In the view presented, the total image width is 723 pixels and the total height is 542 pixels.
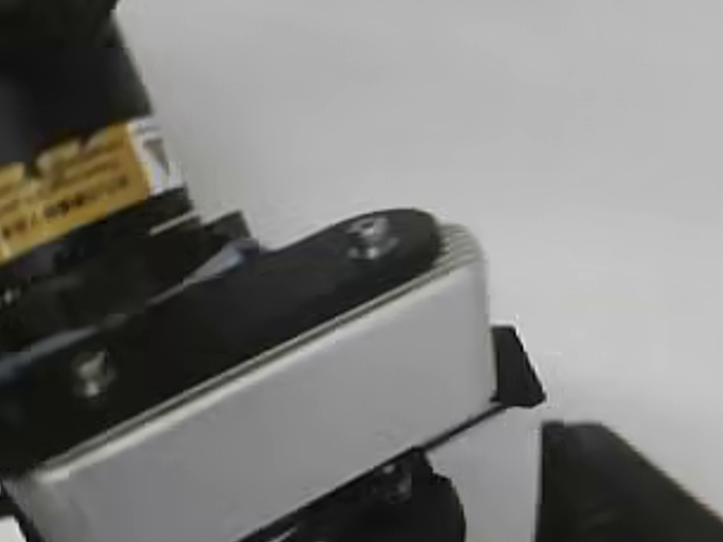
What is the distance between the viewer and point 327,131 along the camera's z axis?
0.400 metres

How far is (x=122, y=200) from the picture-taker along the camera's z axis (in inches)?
8.14

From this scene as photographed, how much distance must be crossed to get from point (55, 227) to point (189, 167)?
0.187m

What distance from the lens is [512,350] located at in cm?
25.7

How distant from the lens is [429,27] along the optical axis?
0.417 meters

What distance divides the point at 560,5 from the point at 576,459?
346mm

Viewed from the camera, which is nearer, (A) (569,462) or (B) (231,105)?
(A) (569,462)

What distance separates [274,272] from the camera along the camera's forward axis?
6.53 inches

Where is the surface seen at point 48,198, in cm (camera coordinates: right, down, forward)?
(-5.5, -1.3, 20.1)

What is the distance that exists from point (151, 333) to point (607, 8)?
0.319 m

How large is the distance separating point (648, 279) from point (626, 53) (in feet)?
0.274

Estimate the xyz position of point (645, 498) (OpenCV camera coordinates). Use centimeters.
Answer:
(2.4, 1.9, 10.2)

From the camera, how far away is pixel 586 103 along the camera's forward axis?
42.5 centimetres

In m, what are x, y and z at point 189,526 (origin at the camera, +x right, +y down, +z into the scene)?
(-0.023, 0.034, 0.153)

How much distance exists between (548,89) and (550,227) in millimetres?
51

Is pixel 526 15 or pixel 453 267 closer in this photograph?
pixel 453 267

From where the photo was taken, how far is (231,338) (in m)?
0.155

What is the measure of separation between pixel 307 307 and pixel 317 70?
257mm

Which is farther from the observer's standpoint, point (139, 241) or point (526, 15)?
point (526, 15)

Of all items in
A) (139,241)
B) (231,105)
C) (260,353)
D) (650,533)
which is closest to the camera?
(650,533)

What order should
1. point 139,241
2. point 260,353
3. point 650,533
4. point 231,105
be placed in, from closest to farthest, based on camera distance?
point 650,533, point 260,353, point 139,241, point 231,105

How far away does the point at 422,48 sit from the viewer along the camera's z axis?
0.415 m

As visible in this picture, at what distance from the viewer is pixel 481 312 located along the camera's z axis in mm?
167
